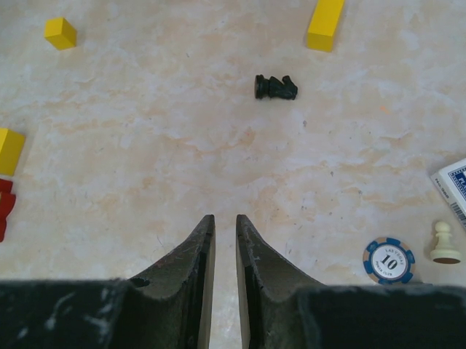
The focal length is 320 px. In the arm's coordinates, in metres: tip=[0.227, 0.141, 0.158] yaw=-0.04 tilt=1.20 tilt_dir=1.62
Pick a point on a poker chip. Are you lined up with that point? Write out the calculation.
Poker chip: at (389, 261)
Where the gripper would land if it went straight down: (263, 249)
Offset right in the picture ~ 0.105 m
Offset up in the picture ~ -0.012 m
Picture right, in the arm's axes = (cos(yaw), sin(yaw)) = (cos(-0.04), sin(-0.04)) = (0.999, -0.040)
Picture up, in the arm's axes = (-sin(yaw), cos(yaw)) = (0.040, 0.999)
Move = offset right * picture right + offset up * picture up = 0.105 * (0.999, -0.040) + (-0.012) * (0.040, 0.999) = (0.104, -0.016) m
Goal = tip + move = (0.227, 0.141) + (0.104, -0.016) = (0.331, 0.125) m
Length of the move = sqrt(0.104**2 + (-0.016)**2) = 0.105 m
Lined up (within 0.02 m)? 0.105 >= 0.02, so no
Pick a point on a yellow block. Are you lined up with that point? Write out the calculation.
Yellow block: at (1, 154)
Where the gripper would land if it went straight down: (263, 249)
Offset right in the picture ~ -0.287 m
Offset up in the picture ~ 0.105 m
Picture right, in the arm's axes = (cos(yaw), sin(yaw)) = (cos(-0.04), sin(-0.04)) = (0.999, -0.040)
Picture up, in the arm's axes = (-sin(yaw), cos(yaw)) = (0.040, 0.999)
Move = offset right * picture right + offset up * picture up = -0.287 * (0.999, -0.040) + 0.105 * (0.040, 0.999) = (-0.283, 0.116) m
Goal = tip + move = (0.227, 0.141) + (-0.283, 0.116) = (-0.056, 0.257) m
Length of the move = sqrt((-0.283)**2 + 0.116**2) = 0.306 m
Lined up (within 0.02 m)? 0.306 >= 0.02, so no
